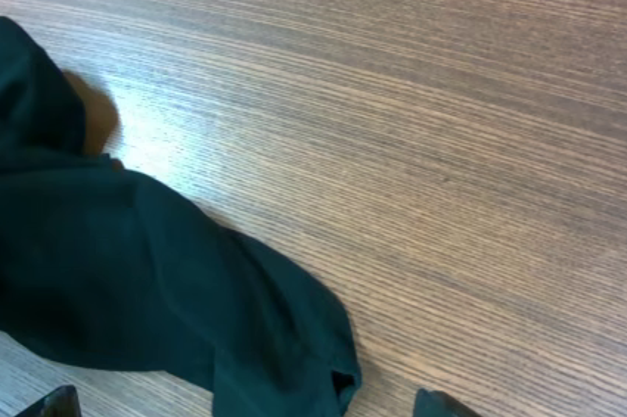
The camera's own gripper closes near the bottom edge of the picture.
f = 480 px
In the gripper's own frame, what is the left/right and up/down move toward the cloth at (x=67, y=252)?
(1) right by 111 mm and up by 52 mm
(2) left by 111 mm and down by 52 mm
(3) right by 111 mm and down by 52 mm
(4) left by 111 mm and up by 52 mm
2
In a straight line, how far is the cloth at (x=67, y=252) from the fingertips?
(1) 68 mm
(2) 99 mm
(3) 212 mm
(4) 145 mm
3
